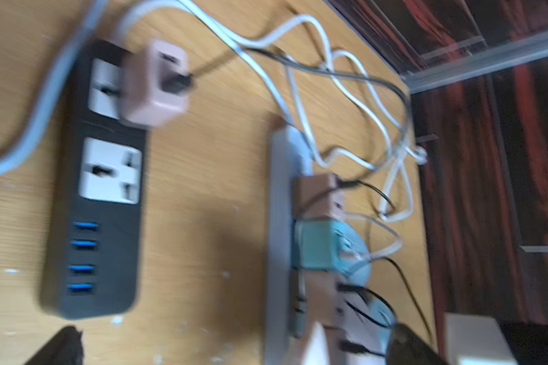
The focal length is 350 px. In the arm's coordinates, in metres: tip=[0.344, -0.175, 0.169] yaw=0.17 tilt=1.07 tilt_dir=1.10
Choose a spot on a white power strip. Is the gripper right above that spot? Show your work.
White power strip: pixel (282, 249)
Going straight down, the gripper lands at: (22, 300)
Gap right in the picture ≈ 0.208 m
Gap up in the picture ≈ 0.031 m
Picture right, in the arm's axes = (cos(yaw), sin(yaw)) = (cos(0.17), sin(0.17)) = (0.986, 0.169)
Picture up, in the arm's axes = (-sin(yaw), cos(yaw)) = (-0.169, 0.986)
Move = gap right × picture right + gap up × picture up = 0.208 × (0.986, 0.169) + 0.031 × (-0.169, 0.986) = (0.200, 0.066) m
Goal = tip + move = (0.344, -0.175) + (0.200, 0.066) = (0.544, -0.109) m
Distance to move = √(0.200² + 0.066²) = 0.211 m
Lined up (within 0.02 m)? 0.211 ≥ 0.02, so no
